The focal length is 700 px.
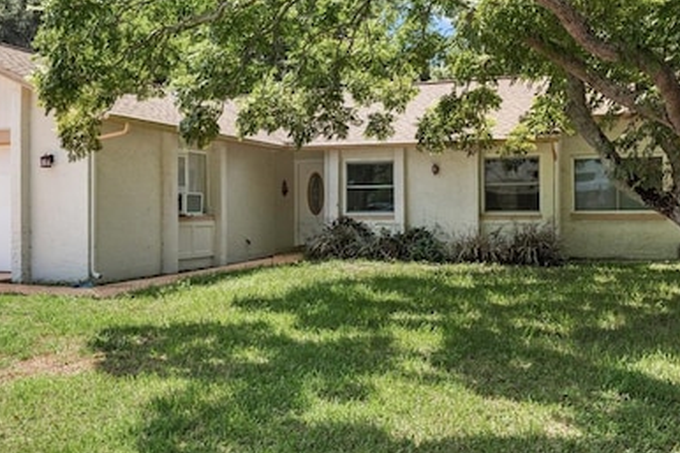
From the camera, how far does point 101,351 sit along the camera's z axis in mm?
7001

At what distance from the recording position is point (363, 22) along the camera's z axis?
11.4 metres

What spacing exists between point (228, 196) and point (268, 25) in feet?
22.0

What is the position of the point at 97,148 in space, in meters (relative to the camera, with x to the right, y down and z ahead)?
(-3.61, -1.15, 10.27)

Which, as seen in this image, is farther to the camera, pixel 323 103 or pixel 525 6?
pixel 323 103

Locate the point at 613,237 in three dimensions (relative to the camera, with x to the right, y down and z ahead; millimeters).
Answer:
(6084, 216, 16071)

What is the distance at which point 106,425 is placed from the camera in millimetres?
4838

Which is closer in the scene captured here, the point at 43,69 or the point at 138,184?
the point at 43,69

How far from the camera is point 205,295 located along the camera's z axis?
10.4 meters

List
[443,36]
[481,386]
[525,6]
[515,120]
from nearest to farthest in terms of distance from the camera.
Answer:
[481,386] → [525,6] → [443,36] → [515,120]

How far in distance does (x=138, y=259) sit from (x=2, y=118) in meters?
3.52

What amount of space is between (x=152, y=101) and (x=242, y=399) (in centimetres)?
1079

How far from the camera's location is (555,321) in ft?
27.9

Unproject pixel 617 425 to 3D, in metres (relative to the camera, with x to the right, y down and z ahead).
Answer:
(1.87, 1.34, 4.95)

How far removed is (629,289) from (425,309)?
3.69 metres

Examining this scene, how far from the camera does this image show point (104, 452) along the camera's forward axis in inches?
173

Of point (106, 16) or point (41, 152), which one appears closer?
point (106, 16)

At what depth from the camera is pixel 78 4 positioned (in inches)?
294

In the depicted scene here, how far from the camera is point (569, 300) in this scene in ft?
32.9

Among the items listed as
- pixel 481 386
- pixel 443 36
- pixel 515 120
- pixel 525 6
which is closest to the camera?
pixel 481 386

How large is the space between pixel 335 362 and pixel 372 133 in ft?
29.2

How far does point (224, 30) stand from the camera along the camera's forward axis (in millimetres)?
9979

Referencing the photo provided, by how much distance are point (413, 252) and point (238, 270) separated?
4.11m
